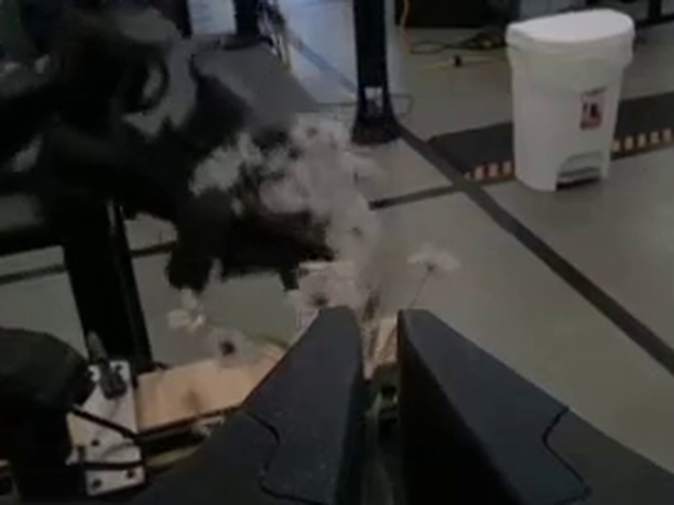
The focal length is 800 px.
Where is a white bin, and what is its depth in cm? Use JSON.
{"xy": [569, 50], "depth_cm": 274.3}
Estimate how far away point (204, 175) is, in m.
0.48
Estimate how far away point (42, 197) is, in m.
1.15
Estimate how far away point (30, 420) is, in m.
0.65
